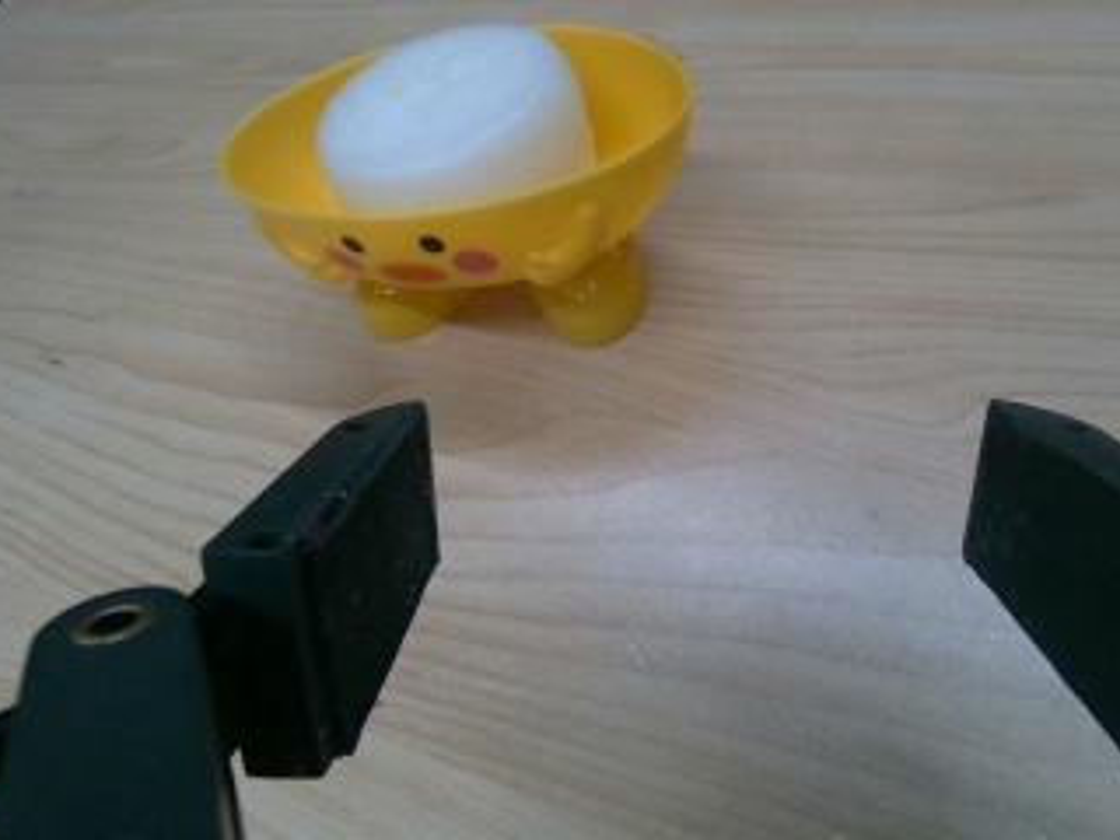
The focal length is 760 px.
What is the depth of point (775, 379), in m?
0.19
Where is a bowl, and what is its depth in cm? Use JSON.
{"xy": [537, 229], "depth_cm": 16.6}
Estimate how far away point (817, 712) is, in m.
0.14
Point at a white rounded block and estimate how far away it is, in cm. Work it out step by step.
Pixel: (456, 113)
Endpoints: (321, 152), (579, 88)
Size in the image = √((579 - 321)² + (152 - 88)²) = 266 px
Physical size ≈ 6.3 cm
Depth = focal length × physical size / size in the image = 760 × 6.3 / 266 = 18.0 cm
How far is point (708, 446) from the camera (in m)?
0.18
